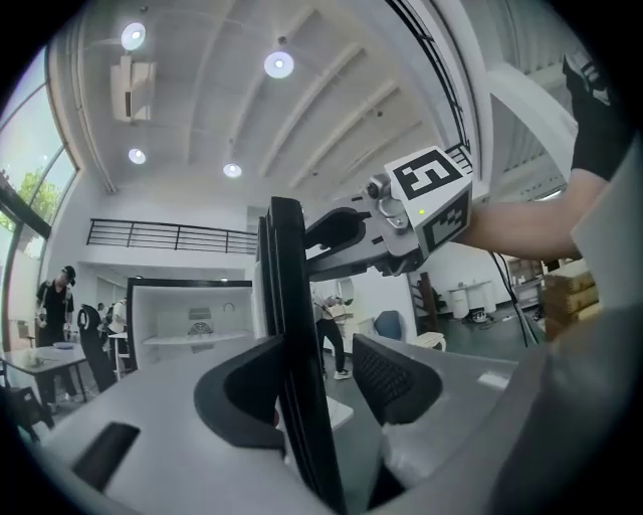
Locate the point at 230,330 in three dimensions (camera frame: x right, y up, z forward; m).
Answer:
(-0.370, -0.295, 0.538)

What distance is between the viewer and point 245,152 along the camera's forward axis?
4.30m

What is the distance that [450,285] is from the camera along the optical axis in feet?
10.49

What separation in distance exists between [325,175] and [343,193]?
1.30 meters

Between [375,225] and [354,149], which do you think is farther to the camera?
[354,149]

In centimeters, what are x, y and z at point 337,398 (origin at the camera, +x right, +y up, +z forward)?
(20.0, -170.0, 144.9)

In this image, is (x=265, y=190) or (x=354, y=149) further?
(x=265, y=190)

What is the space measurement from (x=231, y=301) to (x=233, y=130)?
17.117ft

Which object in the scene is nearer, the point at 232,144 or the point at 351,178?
the point at 232,144

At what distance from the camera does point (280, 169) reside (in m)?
5.30

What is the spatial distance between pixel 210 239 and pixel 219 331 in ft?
15.25

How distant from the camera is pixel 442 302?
3.27 m

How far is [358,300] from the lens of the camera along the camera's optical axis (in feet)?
7.91

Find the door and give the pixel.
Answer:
(286,303)

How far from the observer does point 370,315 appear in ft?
7.31

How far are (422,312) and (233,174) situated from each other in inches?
239.20

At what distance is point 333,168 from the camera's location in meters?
5.49

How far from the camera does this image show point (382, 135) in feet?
14.10
